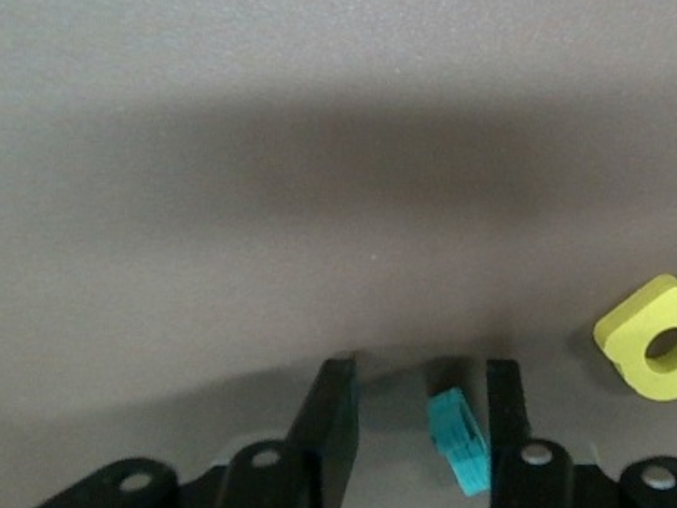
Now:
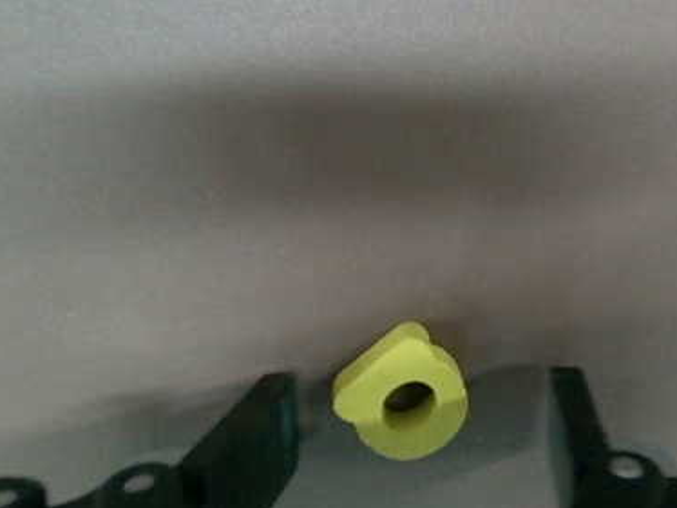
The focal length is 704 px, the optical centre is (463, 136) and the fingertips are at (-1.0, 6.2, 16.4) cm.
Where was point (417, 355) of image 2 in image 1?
out of view
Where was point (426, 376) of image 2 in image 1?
out of view
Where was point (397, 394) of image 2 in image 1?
[658, 339]
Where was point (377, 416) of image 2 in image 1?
[641, 359]
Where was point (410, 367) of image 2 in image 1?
[673, 314]
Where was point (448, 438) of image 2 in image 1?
out of view
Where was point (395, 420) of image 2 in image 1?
[652, 364]
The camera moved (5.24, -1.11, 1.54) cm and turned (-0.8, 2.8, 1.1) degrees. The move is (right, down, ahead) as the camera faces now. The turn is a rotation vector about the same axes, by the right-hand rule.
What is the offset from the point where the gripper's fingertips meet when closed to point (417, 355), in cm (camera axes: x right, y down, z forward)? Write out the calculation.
Same point in image 1: out of view, so can't triangulate
Estimated depth ≈ 14.7 cm
Right of the camera = (x - centre x) * depth / focal length = (417 - 463) * 14.7 / 704 = -1.0 cm
Down from the camera = (y - centre y) * depth / focal length = (355 - 136) * 14.7 / 704 = 4.6 cm
Offset = (right, down, depth) - fingertips = (-1.0, 4.6, 14.7) - (-1.0, 6.2, 16.4) = (0.0, -1.6, -1.7) cm
Between the fingers? maybe
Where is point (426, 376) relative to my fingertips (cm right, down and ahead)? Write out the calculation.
Same point in image 1: out of view, so can't triangulate
Estimated depth ≈ 14.8 cm
Right of the camera = (x - centre x) * depth / focal length = (426 - 463) * 14.8 / 704 = -0.8 cm
Down from the camera = (y - centre y) * depth / focal length = (376 - 136) * 14.8 / 704 = 5.0 cm
Offset = (right, down, depth) - fingertips = (-0.8, 5.0, 14.8) - (-1.0, 6.2, 16.4) = (0.2, -1.2, -1.6) cm
Between the fingers? maybe
